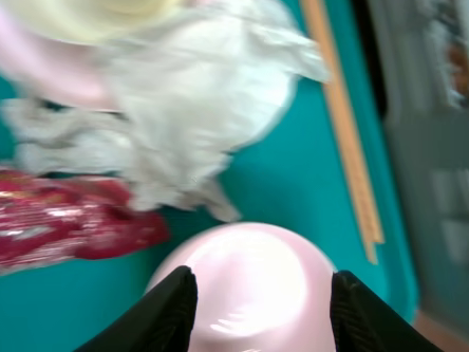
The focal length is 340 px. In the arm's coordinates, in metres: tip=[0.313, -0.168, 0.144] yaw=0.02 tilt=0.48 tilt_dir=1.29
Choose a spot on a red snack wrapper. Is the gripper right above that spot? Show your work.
Red snack wrapper: pixel (14, 221)
Going straight down, the gripper lands at: (232, 213)
Error right in the image ≈ -0.123 m
Error up in the image ≈ 0.000 m
Image right, in the arm's axes = (cos(yaw), sin(yaw)) = (cos(0.02), sin(0.02)) = (1.000, 0.020)
Image up, in the arm's axes = (-sin(yaw), cos(yaw)) = (-0.020, 1.000)
Move = error right × image right + error up × image up = -0.123 × (1.000, 0.020) + 0.000 × (-0.020, 1.000) = (-0.123, -0.002) m
New position = tip + move = (0.313, -0.168) + (-0.123, -0.002) = (0.190, -0.170) m
Distance to move = √((-0.123)² + (-0.002)²) = 0.123 m
Lined up (within 0.02 m)? 0.123 ≥ 0.02, so no
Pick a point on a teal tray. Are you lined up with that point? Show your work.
Teal tray: pixel (42, 309)
Going straight down, the gripper lands at: (232, 213)
Error right in the image ≈ -0.124 m
Error up in the image ≈ -0.064 m
Image right, in the arm's axes = (cos(yaw), sin(yaw)) = (cos(0.02), sin(0.02)) = (1.000, 0.020)
Image up, in the arm's axes = (-sin(yaw), cos(yaw)) = (-0.020, 1.000)
Move = error right × image right + error up × image up = -0.124 × (1.000, 0.020) + (-0.064) × (-0.020, 1.000) = (-0.123, -0.066) m
New position = tip + move = (0.313, -0.168) + (-0.123, -0.066) = (0.190, -0.234) m
Distance to move = √((-0.123)² + (-0.066)²) = 0.140 m
Lined up (within 0.02 m)? 0.140 ≥ 0.02, so no
